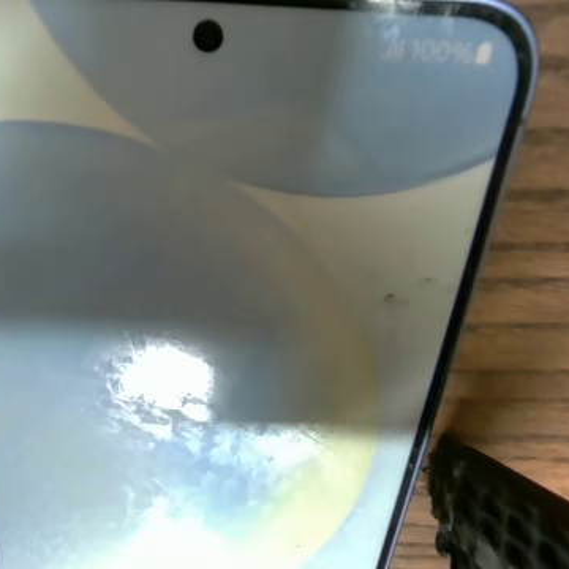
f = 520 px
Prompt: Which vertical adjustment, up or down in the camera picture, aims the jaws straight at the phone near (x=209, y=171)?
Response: Up.

